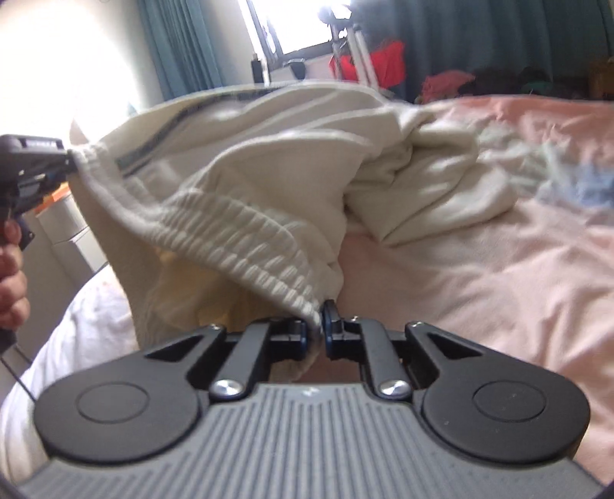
est. distance the spot at (557, 237) to the bed at (499, 276): 3.2 in
3D dist the spot at (190, 85) to the spot at (104, 309): 73.8 in
camera range to the spot at (456, 377): 2.2 in
nearest pick (the spot at (190, 85), the bed at (499, 276)): the bed at (499, 276)
distance camera to the spot at (557, 237): 7.3 in
lens-to-spot at (500, 197) distance: 9.4 in
